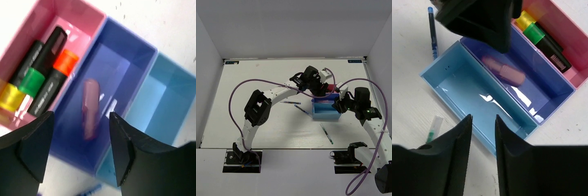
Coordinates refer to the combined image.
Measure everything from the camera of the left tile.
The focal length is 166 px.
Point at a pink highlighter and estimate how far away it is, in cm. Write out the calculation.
Location: (90, 107)
Edge pixels: (90, 78), (91, 139)
Size in pixels = sqrt((91 - 90)**2 + (139 - 78)**2) = 61 px
True size ~ 8.6 cm
Depth = focal length * true size / size in pixels = 166 * 8.6 / 61 = 23.4 cm
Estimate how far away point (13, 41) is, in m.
0.172
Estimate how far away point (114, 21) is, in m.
0.189
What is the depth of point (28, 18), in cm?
17.5
